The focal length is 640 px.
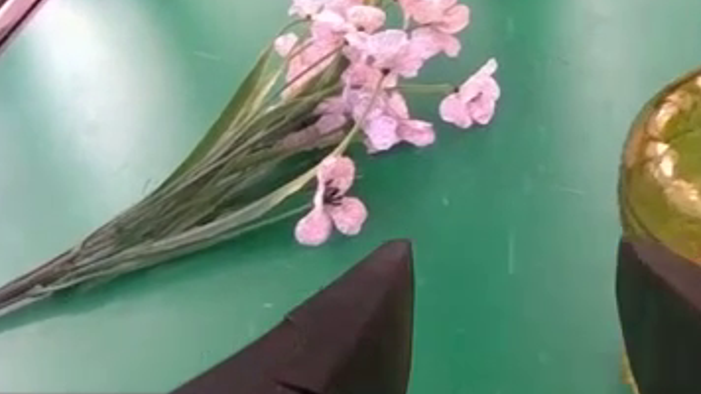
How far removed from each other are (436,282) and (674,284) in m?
0.166

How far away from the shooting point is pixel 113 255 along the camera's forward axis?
29.0cm

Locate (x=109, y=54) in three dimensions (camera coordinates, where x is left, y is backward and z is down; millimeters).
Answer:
(158, -444, -96)

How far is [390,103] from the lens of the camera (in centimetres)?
29.8

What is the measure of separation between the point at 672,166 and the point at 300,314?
0.081 meters

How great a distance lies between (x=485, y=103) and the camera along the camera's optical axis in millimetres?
295

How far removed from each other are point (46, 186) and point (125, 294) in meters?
0.108

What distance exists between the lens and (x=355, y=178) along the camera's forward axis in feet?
0.966

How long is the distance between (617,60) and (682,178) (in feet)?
0.674

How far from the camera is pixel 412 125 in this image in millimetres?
292

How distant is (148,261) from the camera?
292 mm

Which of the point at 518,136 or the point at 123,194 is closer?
the point at 518,136

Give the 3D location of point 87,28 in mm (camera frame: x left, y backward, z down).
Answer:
(186, -481, -122)

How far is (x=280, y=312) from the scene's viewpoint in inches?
10.14

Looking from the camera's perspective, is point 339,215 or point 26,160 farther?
point 26,160

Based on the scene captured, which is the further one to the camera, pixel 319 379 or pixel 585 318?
pixel 585 318

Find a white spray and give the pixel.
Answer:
(361, 71)

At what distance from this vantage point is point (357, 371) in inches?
2.72
